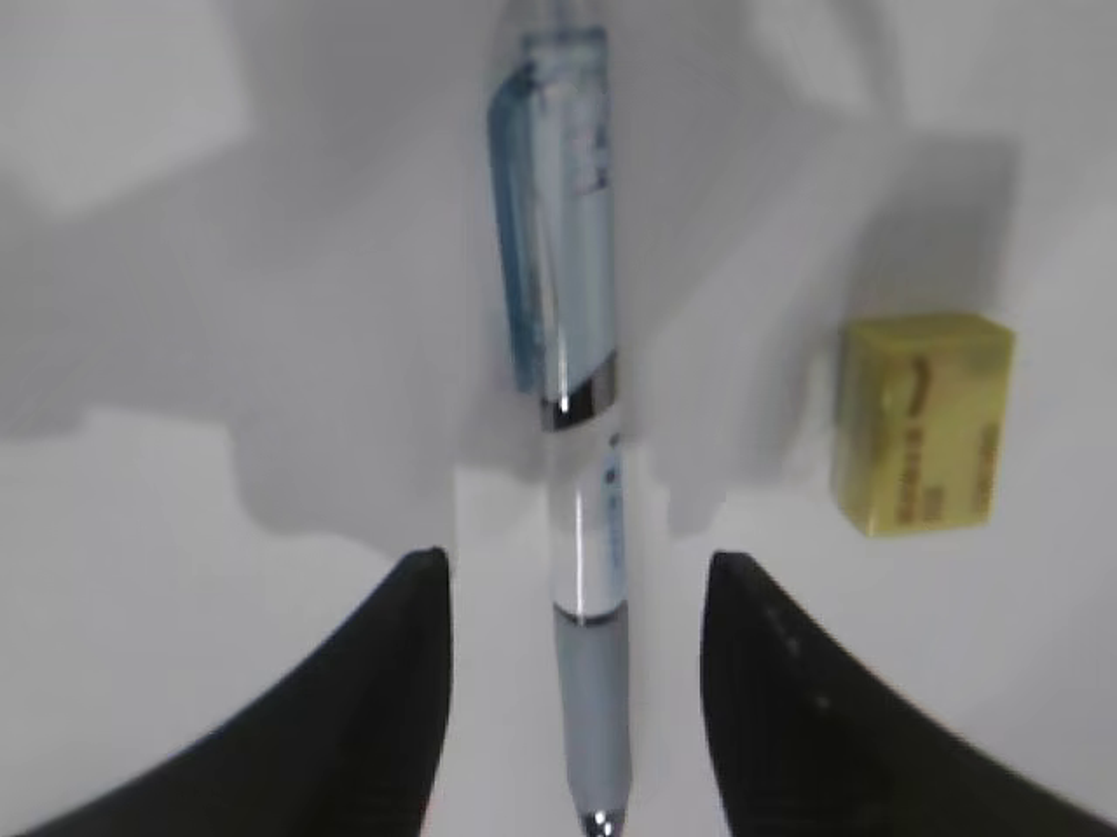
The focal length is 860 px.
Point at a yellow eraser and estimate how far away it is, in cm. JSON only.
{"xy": [925, 379], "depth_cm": 12.6}
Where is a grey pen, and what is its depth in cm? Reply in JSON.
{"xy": [548, 114], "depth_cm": 10.9}
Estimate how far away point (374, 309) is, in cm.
12.0
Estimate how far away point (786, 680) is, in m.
0.09
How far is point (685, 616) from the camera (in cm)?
14.7
